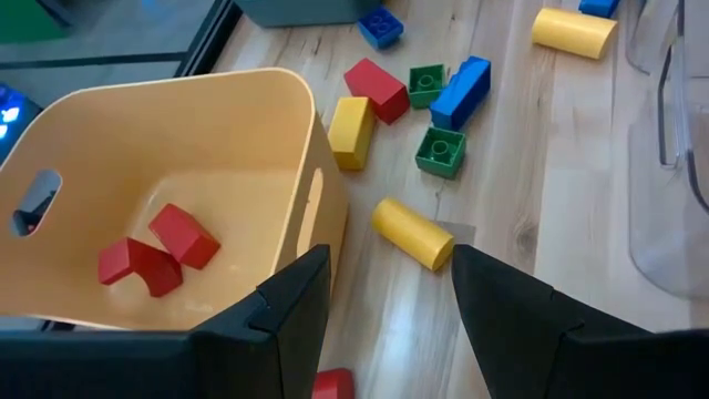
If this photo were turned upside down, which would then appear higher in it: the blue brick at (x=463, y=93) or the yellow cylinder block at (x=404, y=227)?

the yellow cylinder block

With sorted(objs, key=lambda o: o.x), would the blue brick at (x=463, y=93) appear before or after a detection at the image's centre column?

after

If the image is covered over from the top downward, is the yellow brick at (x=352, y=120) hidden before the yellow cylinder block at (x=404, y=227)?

yes

